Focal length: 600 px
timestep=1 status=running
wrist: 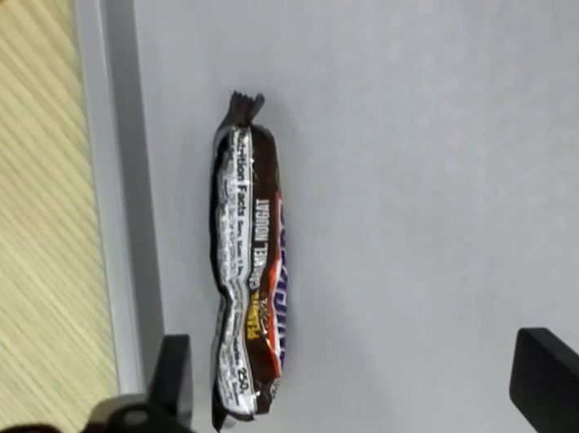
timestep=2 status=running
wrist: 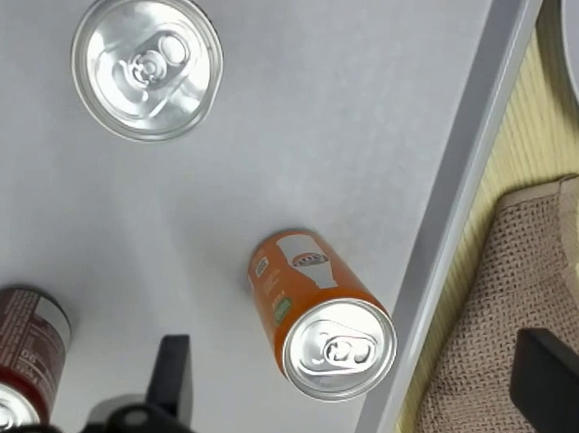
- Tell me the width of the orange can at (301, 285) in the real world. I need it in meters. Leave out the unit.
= 0.054
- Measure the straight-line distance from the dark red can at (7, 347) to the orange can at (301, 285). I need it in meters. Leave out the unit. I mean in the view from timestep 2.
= 0.140
